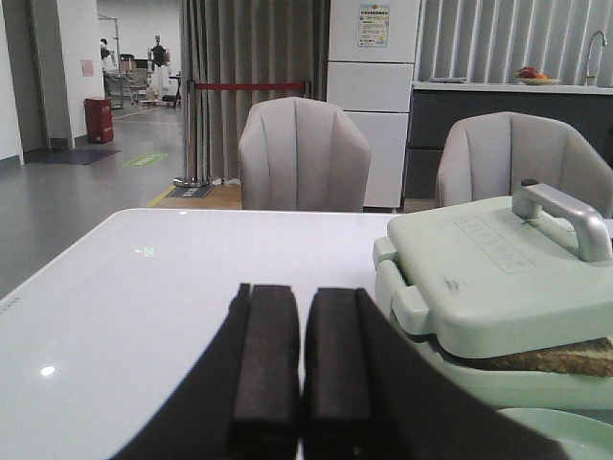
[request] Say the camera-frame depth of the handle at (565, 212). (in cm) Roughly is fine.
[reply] 40 cm
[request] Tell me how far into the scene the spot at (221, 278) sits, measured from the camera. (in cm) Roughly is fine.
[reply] 62 cm
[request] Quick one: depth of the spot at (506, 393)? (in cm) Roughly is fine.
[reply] 36 cm
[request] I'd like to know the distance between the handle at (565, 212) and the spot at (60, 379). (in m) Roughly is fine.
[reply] 0.46 m
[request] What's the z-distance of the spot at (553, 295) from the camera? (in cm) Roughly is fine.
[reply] 35 cm
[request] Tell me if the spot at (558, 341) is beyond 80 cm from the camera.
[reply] nope
